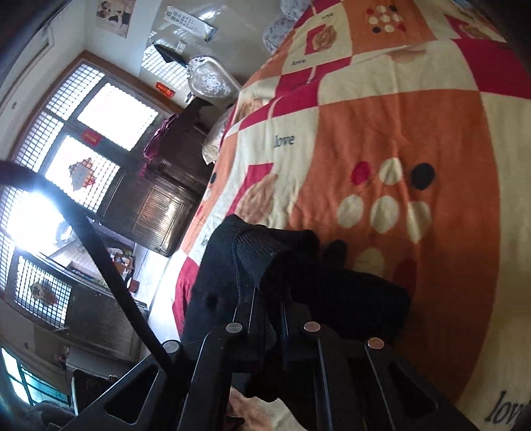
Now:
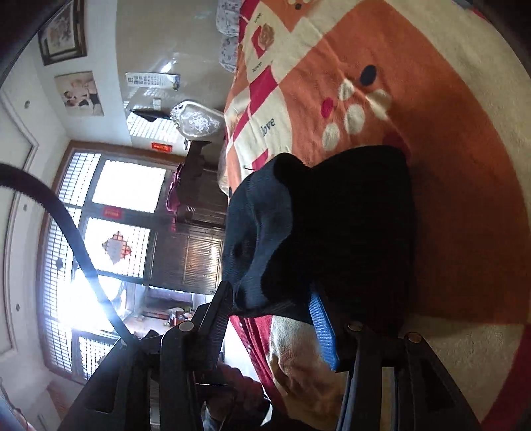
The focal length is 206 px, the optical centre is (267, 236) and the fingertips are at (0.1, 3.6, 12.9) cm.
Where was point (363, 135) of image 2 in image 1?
[384, 240]
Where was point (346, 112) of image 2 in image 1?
[379, 198]
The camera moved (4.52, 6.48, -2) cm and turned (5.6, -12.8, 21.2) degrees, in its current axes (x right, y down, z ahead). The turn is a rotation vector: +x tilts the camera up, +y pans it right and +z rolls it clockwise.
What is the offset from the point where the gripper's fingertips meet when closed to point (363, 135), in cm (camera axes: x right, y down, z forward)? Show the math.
In image 1: (384, 240)
Lens distortion: large, but it mostly cancels out here
Without the rotation = (384, 240) rotated by (-5.6, 12.8, -21.2) degrees = (449, 203)
Parallax in x = 449 - 363 = 86 px
Pixels from centre = 449 - 267 = 182 px
Depth = (focal length * move right - pixels from centre * move ahead) / parallax = (206 * 4.52 - 182 * (-2)) / 86 = (931.12 - (-364)) / 86 = 1295.12 / 86 = 15.1 cm
Right of the camera ~ 8.5 cm
Down from the camera ~ -8.9 cm
From the fingertips = (right, down, depth) - fingertips = (8.5, -8.9, 15.1) - (0.1, 3.6, 12.9) = (8.4, -12.5, 2.2) cm
If I closed now, would that point be between the fingertips? no
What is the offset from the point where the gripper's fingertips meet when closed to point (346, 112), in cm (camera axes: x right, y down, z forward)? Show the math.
In image 1: (379, 198)
Lens distortion: large, but it mostly cancels out here
Without the rotation = (379, 198) rotated by (-5.6, 12.8, -21.2) degrees = (421, 162)
Parallax in x = 421 - 346 = 75 px
Pixels from centre = 421 - 267 = 154 px
Depth = (focal length * move right - pixels from centre * move ahead) / parallax = (206 * 4.52 - 154 * (-2)) / 75 = (931.12 - (-308)) / 75 = 1239.12 / 75 = 16.5 cm
Right of the camera ~ 7.8 cm
Down from the camera ~ -12.2 cm
From the fingertips = (right, down, depth) - fingertips = (7.8, -12.2, 16.5) - (0.1, 3.6, 12.9) = (7.7, -15.8, 3.6) cm
If I closed now, would that point be between the fingertips? no
